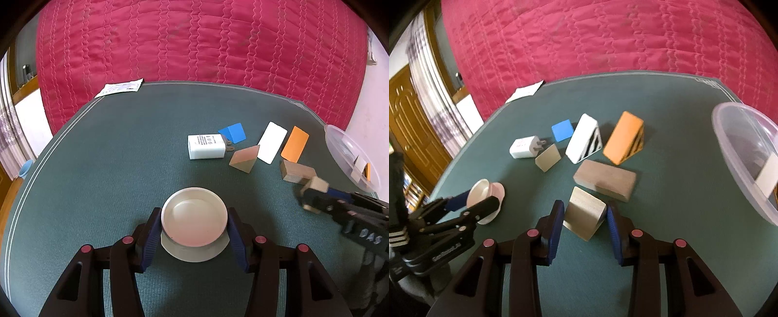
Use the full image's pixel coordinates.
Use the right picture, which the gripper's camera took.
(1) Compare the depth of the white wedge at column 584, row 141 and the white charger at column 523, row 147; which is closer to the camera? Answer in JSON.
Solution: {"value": "white wedge"}
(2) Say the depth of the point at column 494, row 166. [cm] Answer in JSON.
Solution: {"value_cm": 23.1}
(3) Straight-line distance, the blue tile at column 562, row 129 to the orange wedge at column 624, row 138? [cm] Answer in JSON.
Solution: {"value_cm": 10.1}
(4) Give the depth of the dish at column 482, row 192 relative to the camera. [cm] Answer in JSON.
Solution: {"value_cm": 16.5}
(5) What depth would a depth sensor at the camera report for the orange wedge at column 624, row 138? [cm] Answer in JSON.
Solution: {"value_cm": 16.0}
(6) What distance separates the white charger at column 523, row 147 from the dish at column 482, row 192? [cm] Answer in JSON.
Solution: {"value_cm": 8.7}
